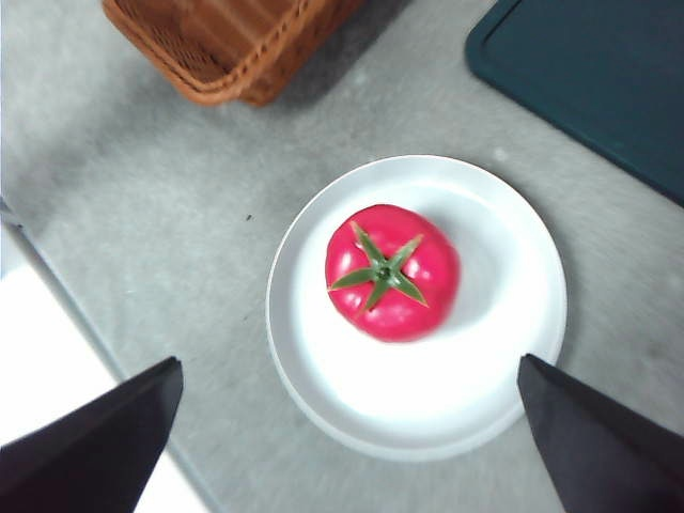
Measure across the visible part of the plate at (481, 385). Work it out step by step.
True size ≈ 18.8 cm
Opposite edges: (331, 436), (497, 177)
Size in pixels = √((497 - 331)² + (436 - 177)²) = 308 px
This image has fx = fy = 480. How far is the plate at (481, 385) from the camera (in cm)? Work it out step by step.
Distance from the camera = focal length × true size / size in pixels = 480 × 18.8 / 308 = 29.3 cm
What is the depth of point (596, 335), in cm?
27.5
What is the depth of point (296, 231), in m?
0.334
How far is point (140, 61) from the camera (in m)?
0.451
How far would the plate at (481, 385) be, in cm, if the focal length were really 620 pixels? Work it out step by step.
Distance from the camera = focal length × true size / size in pixels = 620 × 18.8 / 308 = 37.8 cm
